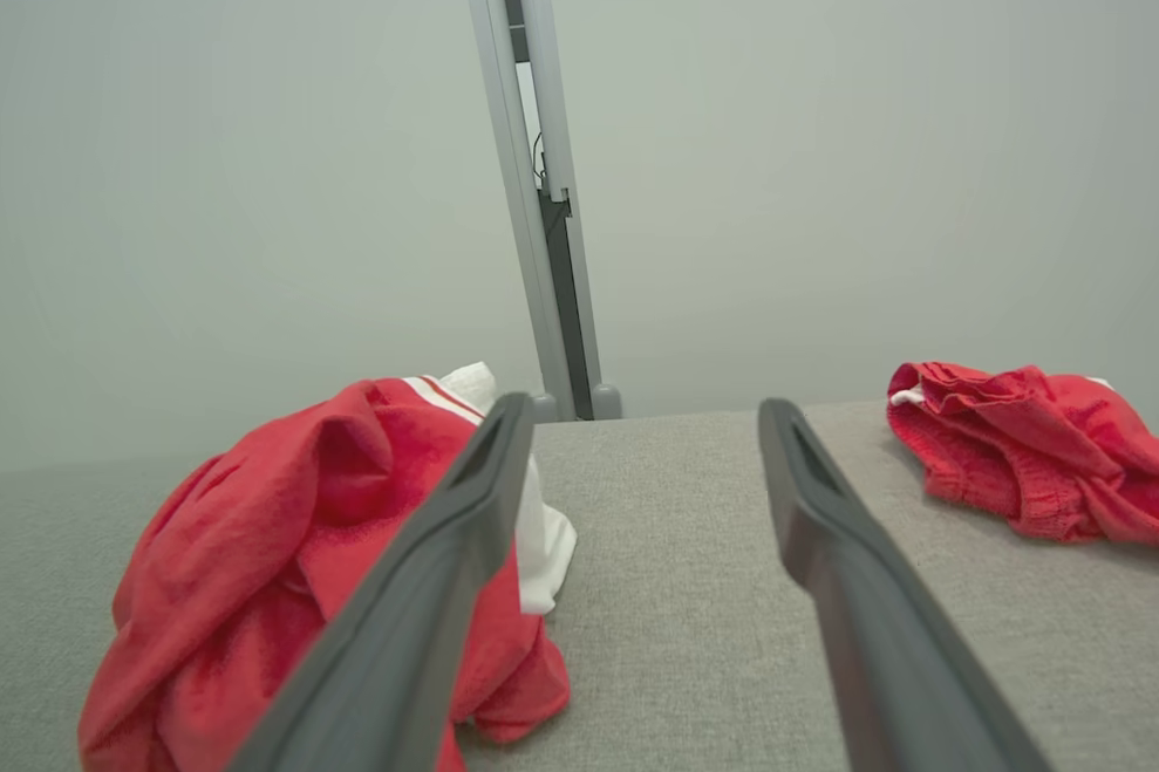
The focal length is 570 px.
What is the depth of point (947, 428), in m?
0.321
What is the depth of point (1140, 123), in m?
0.617
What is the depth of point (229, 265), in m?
0.690
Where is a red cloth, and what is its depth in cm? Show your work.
Pixel: (1033, 442)
Endpoints: (1092, 539), (1121, 398)
Size in the image = √((1121 − 1092)² + (539 − 398)²) = 144 px
Actual size ≈ 6.9 cm
Distance = focal length × actual size / size in the image = 570 × 6.9 / 144 = 27.3 cm
